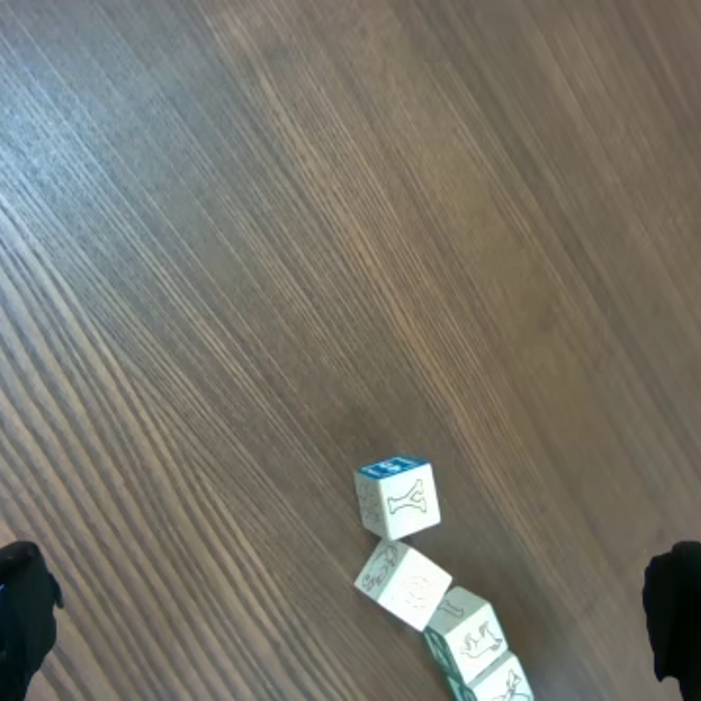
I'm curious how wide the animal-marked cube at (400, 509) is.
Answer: Probably around 37 mm.
